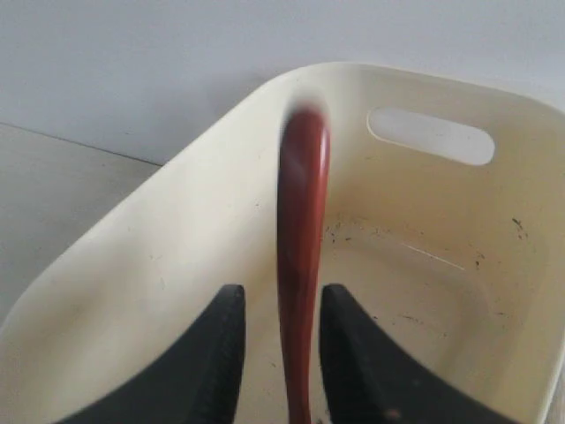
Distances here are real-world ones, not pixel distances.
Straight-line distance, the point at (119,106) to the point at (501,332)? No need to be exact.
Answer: Approximately 378 mm
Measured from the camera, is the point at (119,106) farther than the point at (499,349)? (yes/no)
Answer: Yes
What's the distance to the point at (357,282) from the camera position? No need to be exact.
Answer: Approximately 321 mm
